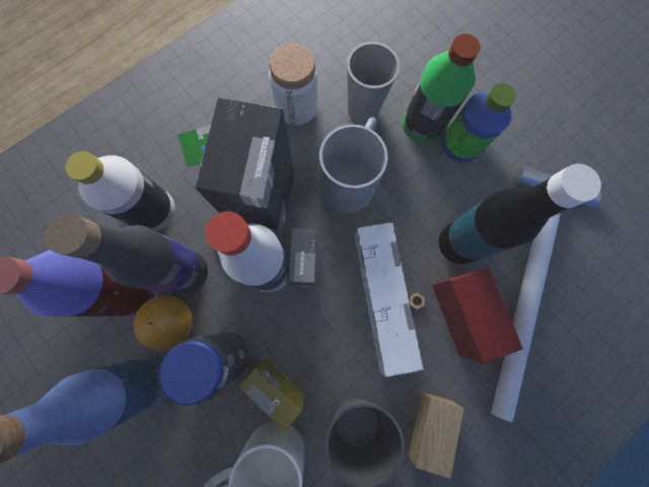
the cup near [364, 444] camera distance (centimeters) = 43.2
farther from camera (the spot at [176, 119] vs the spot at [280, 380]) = spot at [176, 119]
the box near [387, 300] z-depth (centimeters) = 43.0
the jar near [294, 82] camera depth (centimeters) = 42.5
